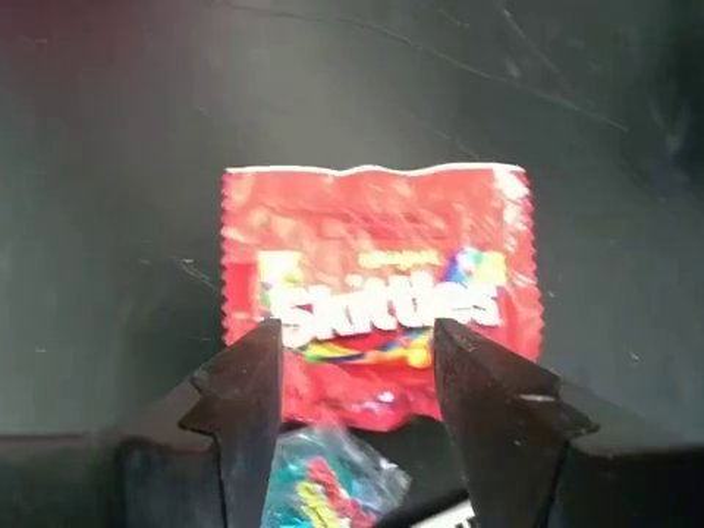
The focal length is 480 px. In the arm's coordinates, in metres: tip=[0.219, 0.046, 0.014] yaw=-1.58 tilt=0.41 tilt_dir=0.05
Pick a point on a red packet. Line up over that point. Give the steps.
Red packet: pixel (354, 345)
Where the gripper would land: (358, 335)
Gap right in the image ≈ -0.002 m
Gap up in the image ≈ -0.002 m
Image right, in the arm's axes = (cos(yaw), sin(yaw)) = (cos(-1.58), sin(-1.58)) = (-0.009, -1.000)
Image up, in the arm's axes = (-sin(yaw), cos(yaw)) = (1.000, -0.009)
Move = gap right × image right + gap up × image up = -0.002 × (-0.009, -1.000) + (-0.002) × (1.000, -0.009) = (-0.002, 0.002) m
New position = tip + move = (0.219, 0.046) + (-0.002, 0.002) = (0.217, 0.048) m
Distance to move = √((-0.002)² + 0.002²) = 0.003 m
Already lined up (within 0.02 m)? 0.003 < 0.02, so yes
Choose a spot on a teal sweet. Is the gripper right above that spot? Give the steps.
Teal sweet: pixel (323, 484)
Where the gripper would land: (358, 335)
Gap right in the image ≈ -0.010 m
Gap up in the image ≈ -0.040 m
Image right, in the arm's axes = (cos(yaw), sin(yaw)) = (cos(-1.58), sin(-1.58)) = (-0.009, -1.000)
Image up, in the arm's axes = (-sin(yaw), cos(yaw)) = (1.000, -0.009)
Move = gap right × image right + gap up × image up = -0.010 × (-0.009, -1.000) + (-0.040) × (1.000, -0.009) = (-0.040, 0.010) m
New position = tip + move = (0.219, 0.046) + (-0.040, 0.010) = (0.179, 0.056) m
Distance to move = √((-0.040)² + 0.010²) = 0.041 m
Lined up (within 0.02 m)? 0.041 ≥ 0.02, so no
